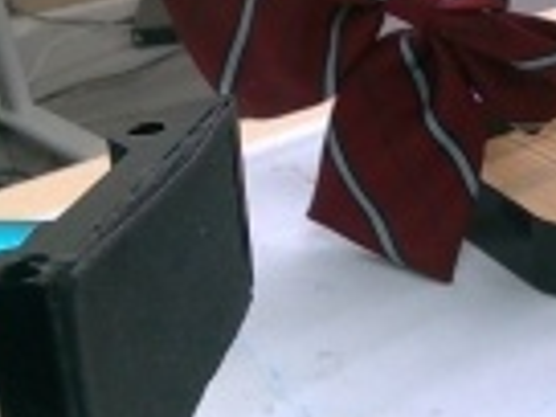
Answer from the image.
Point [75, 239] appears at a camera distance of 7.4 cm.
In camera coordinates, point [71, 312] has a depth of 7.0 cm.
As far as I can tell, point [329, 280] is 32.3 cm from the camera.
Straight-line distance, point [468, 30] to point [329, 280]: 10.3 cm.
The camera's distance to point [374, 55] comes out to 30.2 cm.
The camera is separated from point [468, 30] by 27.6 cm.
The distance from the camera to point [194, 329] is 9.0 cm.
